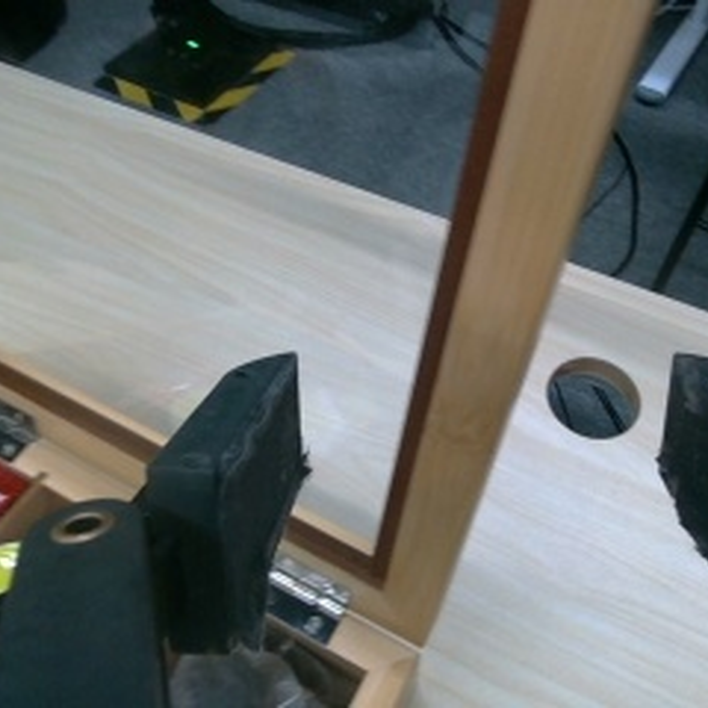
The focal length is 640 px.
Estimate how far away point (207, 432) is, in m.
0.07
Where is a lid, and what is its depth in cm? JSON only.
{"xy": [116, 258], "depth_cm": 38.7}
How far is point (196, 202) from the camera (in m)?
0.42
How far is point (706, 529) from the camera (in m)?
0.09
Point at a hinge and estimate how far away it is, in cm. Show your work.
Position in the image: (308, 600)
Edge pixels: (291, 624), (316, 574)
Apparent size = sqrt((316 - 291)^2 + (624 - 574)^2) = 56 px
True size: about 1.8 cm
Depth = focal length * true size / apparent size = 640 * 1.8 / 56 = 20.6 cm
